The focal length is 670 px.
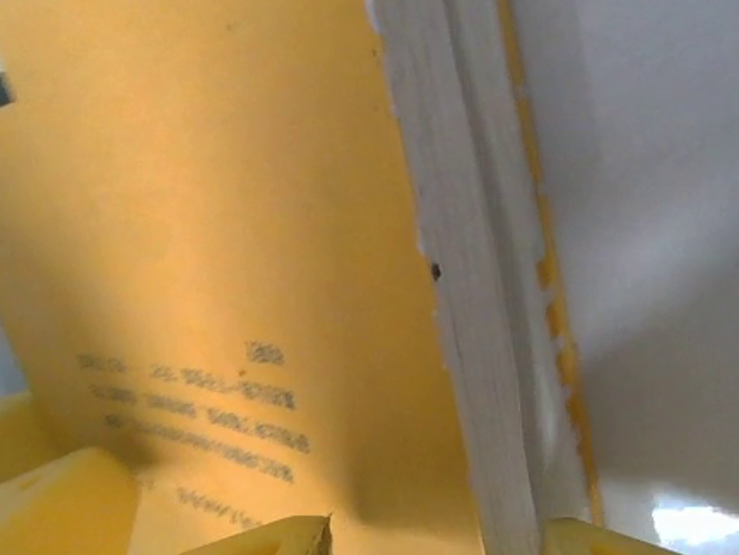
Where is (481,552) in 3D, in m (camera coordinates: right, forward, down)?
(0.014, 0.083, 0.035)

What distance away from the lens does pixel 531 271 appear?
0.280 ft

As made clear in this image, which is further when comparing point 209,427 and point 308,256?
point 209,427

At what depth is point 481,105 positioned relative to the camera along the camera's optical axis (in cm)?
7.8

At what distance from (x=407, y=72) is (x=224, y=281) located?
0.148ft

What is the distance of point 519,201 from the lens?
83 mm

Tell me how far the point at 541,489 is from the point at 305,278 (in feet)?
0.139

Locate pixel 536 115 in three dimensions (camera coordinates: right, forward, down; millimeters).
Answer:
(21, 84, -20)

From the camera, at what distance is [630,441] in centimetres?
9.2

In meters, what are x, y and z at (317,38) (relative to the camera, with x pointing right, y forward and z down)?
(-0.005, 0.074, -0.026)

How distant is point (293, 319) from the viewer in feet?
0.305

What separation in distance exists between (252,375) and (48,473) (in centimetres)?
5.7

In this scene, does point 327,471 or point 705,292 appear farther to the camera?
point 327,471

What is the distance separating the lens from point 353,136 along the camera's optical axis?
2.95 inches

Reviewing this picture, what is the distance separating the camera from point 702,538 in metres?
0.090

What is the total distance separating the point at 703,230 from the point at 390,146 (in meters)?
0.038

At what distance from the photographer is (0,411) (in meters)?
0.179

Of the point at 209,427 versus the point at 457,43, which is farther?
the point at 209,427

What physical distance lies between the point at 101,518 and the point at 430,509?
0.079m

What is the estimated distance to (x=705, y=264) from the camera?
0.252 ft

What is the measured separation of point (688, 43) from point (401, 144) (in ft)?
0.107
